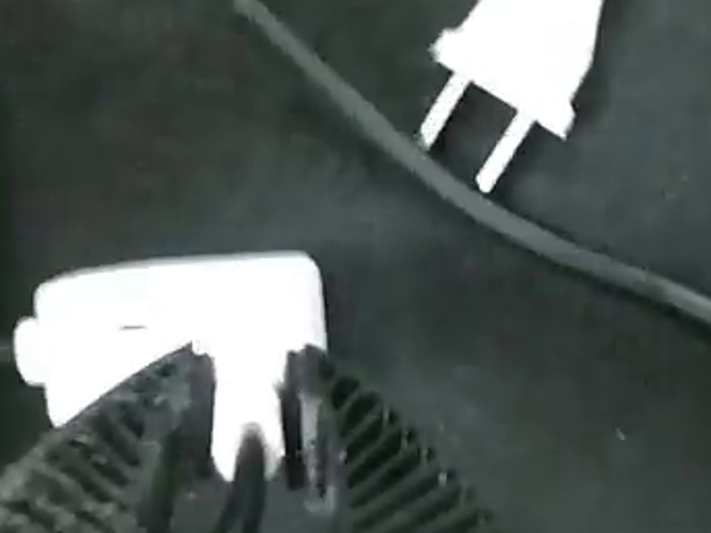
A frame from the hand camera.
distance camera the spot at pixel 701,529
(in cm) The depth is 17.8 cm.
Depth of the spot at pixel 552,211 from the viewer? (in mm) 172 mm, roughly.
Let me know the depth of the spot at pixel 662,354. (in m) Around 0.173 m.
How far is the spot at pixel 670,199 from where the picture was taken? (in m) Maybe 0.169 m.
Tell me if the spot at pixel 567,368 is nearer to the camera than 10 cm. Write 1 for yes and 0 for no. 0
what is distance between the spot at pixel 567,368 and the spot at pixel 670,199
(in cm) I'd say 3.5 cm.
